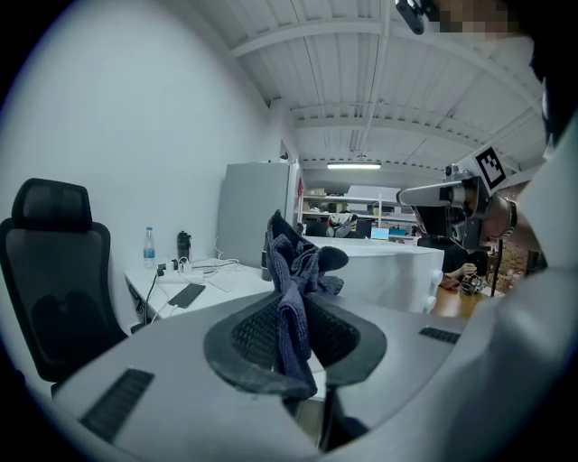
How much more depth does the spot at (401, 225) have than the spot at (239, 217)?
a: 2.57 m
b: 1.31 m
a
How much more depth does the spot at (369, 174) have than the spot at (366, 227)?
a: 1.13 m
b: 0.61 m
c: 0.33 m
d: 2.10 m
b
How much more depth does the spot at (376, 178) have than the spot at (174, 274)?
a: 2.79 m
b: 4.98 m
a
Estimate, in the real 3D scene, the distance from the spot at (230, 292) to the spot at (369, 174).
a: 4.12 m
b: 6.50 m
a
